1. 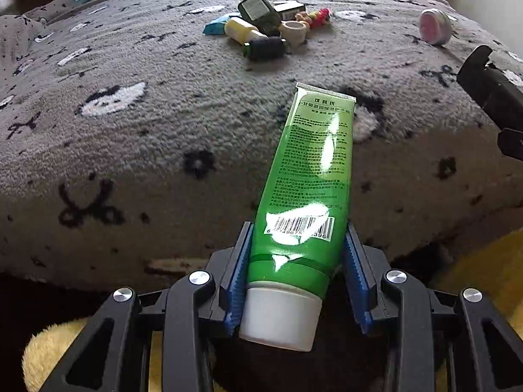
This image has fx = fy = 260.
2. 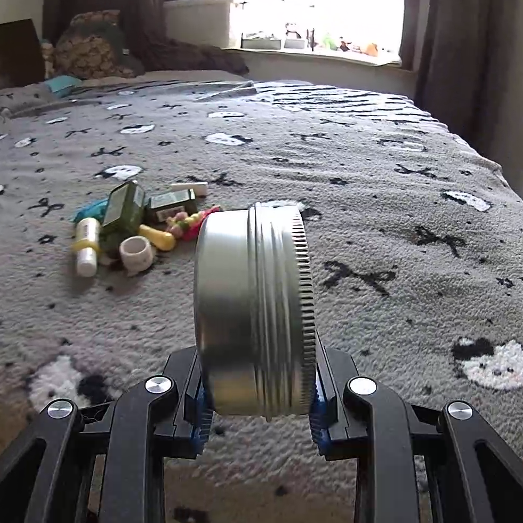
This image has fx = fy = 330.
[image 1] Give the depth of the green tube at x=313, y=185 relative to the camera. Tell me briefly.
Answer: Somewhere near 5 in.
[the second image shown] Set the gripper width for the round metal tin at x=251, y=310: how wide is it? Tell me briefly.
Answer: Probably around 1 in.
